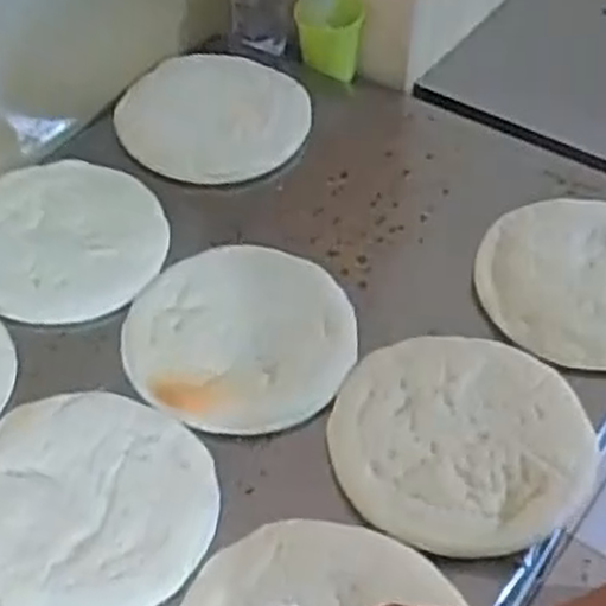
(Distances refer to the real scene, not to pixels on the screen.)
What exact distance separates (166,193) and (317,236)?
6.23 inches

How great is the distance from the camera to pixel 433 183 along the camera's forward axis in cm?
95.5

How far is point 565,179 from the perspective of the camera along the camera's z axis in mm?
956

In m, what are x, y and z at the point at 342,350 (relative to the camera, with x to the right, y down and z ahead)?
(0.033, 0.041, 0.797)

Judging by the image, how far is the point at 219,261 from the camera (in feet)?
2.85

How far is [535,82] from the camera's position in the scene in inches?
51.30

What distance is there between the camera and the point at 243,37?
1.11 meters

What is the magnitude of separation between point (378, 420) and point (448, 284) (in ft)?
0.61

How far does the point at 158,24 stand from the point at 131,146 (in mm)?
176

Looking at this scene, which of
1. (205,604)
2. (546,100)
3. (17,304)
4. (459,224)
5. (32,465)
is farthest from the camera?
(546,100)

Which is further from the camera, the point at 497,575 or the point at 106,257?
the point at 106,257

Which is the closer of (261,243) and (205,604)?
(205,604)

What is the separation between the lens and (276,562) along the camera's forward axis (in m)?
0.66

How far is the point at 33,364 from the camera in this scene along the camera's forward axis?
788 millimetres

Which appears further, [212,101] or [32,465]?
[212,101]

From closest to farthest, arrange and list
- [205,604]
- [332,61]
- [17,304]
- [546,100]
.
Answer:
[205,604], [17,304], [332,61], [546,100]

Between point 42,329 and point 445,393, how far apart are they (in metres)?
0.35

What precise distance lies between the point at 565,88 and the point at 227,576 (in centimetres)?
92.1

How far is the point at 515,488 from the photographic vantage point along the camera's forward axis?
0.71 m

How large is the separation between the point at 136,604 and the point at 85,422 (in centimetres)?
15.9

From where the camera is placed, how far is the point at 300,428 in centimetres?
75.0

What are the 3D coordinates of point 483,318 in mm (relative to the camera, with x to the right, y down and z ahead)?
(158, 14, 834)

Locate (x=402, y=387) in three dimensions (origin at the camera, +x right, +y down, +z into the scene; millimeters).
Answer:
(81, 69, 766)
